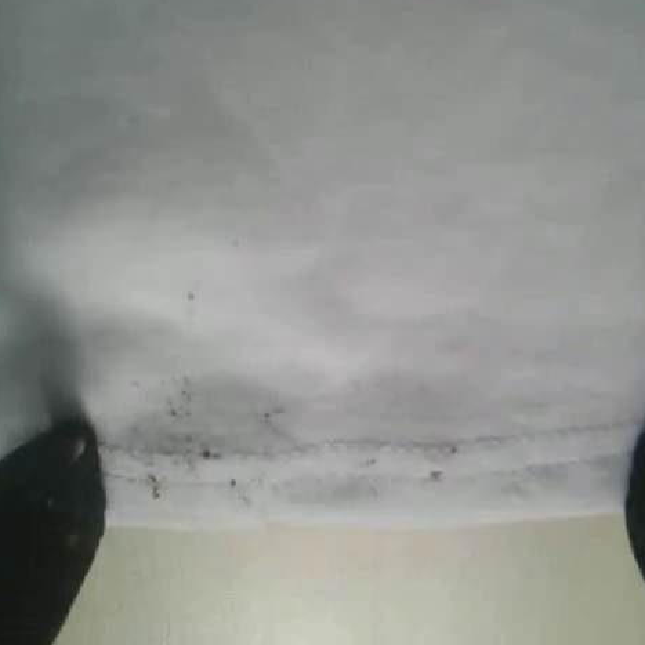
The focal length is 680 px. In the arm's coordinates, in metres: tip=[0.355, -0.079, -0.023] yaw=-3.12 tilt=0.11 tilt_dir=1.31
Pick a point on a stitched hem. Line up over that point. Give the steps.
Stitched hem: pixel (369, 464)
Going straight down, the gripper lands at: (363, 467)
Error right in the image ≈ 0.001 m
Error up in the image ≈ 0.003 m
Image right, in the arm's axes = (cos(yaw), sin(yaw)) = (cos(-3.12), sin(-3.12)) = (-1.000, -0.022)
Image up, in the arm's axes = (-sin(yaw), cos(yaw)) = (0.022, -1.000)
Move = error right × image right + error up × image up = 0.001 × (-1.000, -0.022) + 0.003 × (0.022, -1.000) = (-0.001, -0.003) m
Target = tip + move = (0.355, -0.079) + (-0.001, -0.003) = (0.354, -0.082) m
Length of the move = √((-0.001)² + (-0.003)²) = 0.003 m
Lined up already (within 0.02 m)? 0.003 < 0.02, so yes
